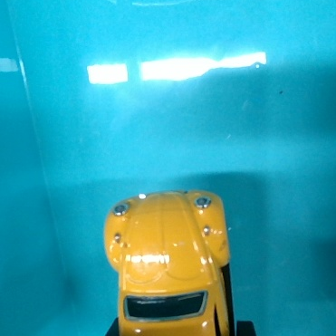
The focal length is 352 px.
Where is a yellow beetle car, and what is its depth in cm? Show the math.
Position in the image: (168, 296)
Opposite edges: (119, 318), (226, 305)
Size in the image = √((226 - 119)² + (318 - 305)²) = 108 px
True size ≈ 3.9 cm
Depth = focal length × true size / size in the image = 352 × 3.9 / 108 = 12.7 cm
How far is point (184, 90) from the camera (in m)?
0.178
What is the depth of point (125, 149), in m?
0.192
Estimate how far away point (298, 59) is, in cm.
16.6
